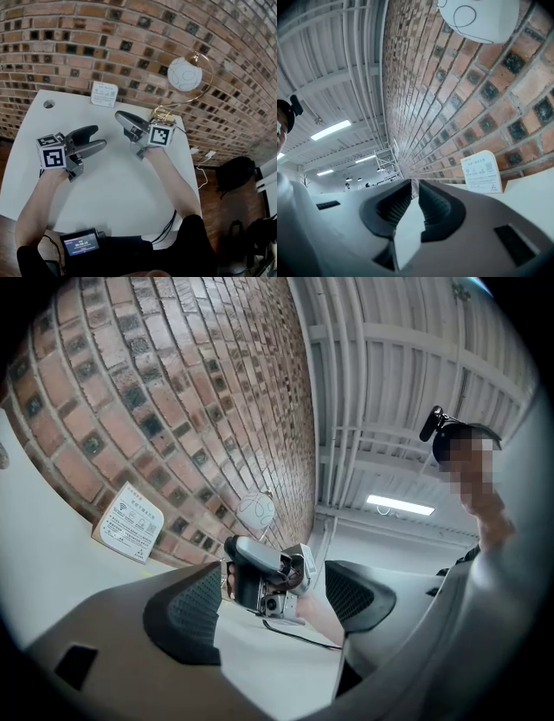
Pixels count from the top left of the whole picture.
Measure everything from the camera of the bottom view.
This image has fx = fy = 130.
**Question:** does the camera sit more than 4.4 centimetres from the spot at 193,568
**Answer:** yes

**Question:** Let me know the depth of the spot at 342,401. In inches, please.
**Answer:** roughly 46.1 inches

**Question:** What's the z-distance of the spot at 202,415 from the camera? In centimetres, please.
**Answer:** roughly 30.8 centimetres

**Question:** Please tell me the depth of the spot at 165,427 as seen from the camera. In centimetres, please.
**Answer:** roughly 23.4 centimetres

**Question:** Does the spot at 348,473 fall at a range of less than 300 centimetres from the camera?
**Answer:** yes

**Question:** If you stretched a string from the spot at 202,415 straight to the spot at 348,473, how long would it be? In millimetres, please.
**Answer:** roughly 2069 millimetres

